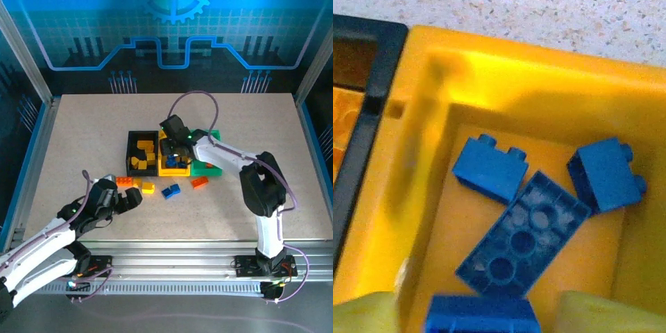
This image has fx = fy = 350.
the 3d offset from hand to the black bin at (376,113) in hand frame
0.036 m to the left / 0.037 m up / 0.056 m forward
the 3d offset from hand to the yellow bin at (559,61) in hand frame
0.029 m to the right / 0.055 m up / 0.060 m forward
